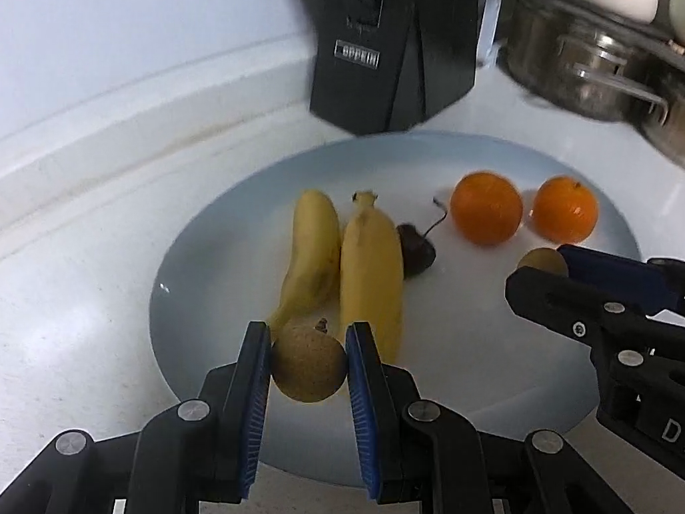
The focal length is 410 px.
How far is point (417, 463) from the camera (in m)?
0.069
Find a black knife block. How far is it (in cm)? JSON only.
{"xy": [396, 38], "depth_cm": 27.0}
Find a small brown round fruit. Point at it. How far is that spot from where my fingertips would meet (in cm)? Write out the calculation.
Where the fingertips would meet: at (306, 336), depth: about 13.1 cm
Small brown round fruit: at (307, 368), depth: about 11.5 cm
Ahead = object depth - fingertip depth = 11.5 - 13.1 = -1.6 cm
Right of the fingertips: about 0.0 cm
Down from the fingertips: about 0.6 cm
Total distance = sqrt(ahead^2 + right^2 + down^2) = sqrt((-1.6)^2 + 0.0^2 + 0.6^2) = 1.7 cm
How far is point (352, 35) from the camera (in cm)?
29.2
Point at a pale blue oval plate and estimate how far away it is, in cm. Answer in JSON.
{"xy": [205, 284], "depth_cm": 20.8}
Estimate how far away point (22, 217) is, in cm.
25.7
